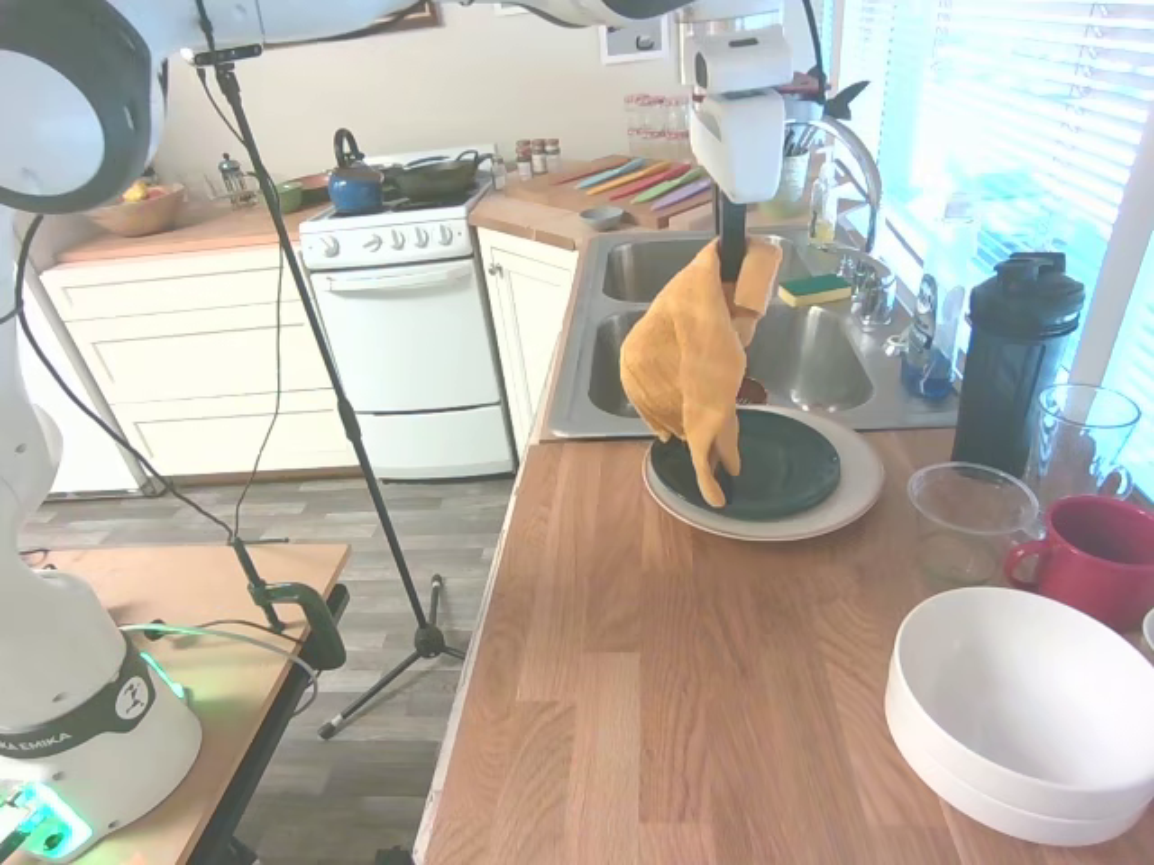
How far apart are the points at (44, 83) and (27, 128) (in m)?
0.024
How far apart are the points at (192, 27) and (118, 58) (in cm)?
6.2
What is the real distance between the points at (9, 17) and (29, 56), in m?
0.020
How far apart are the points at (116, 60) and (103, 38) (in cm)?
1.1
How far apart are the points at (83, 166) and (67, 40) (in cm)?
6.0
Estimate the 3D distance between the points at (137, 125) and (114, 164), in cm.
2.7
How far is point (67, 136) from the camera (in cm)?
36.2
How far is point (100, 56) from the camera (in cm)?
36.5
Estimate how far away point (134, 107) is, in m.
0.386
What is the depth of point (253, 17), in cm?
42.1
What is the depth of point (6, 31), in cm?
34.1
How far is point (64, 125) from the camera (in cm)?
35.9
